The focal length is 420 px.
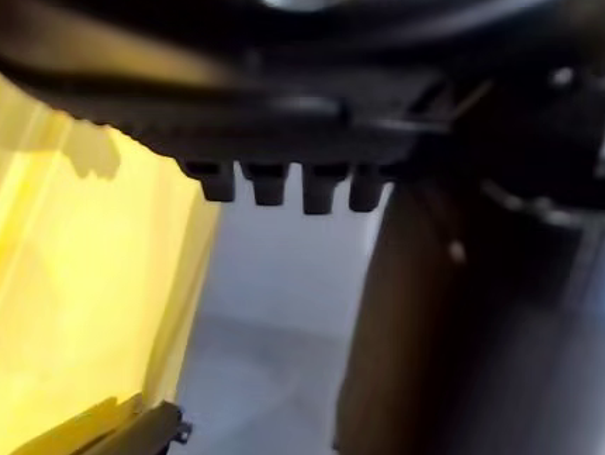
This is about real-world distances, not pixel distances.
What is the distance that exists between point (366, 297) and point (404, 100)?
3.1 centimetres

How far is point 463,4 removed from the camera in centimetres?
4.5

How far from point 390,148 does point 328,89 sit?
16 millimetres

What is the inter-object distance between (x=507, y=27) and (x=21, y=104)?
0.194 m

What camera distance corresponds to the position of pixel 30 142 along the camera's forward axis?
0.173 meters

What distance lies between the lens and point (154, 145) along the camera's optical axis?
7.1cm

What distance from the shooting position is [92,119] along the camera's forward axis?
61mm

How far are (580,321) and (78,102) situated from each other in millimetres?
65

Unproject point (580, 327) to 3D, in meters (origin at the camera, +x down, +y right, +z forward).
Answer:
(0.011, 0.030, 0.046)

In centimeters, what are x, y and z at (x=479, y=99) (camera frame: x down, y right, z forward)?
(-1.6, 2.2, 5.6)

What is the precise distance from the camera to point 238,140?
64 millimetres

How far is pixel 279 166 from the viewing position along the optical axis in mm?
107

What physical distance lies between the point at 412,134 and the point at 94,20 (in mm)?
40

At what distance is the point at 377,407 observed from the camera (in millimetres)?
62

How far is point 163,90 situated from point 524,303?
4.8 centimetres

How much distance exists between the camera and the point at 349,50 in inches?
1.89

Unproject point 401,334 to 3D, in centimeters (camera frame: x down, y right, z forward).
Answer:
(1.5, 1.4, 5.8)

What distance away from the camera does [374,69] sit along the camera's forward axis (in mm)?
50
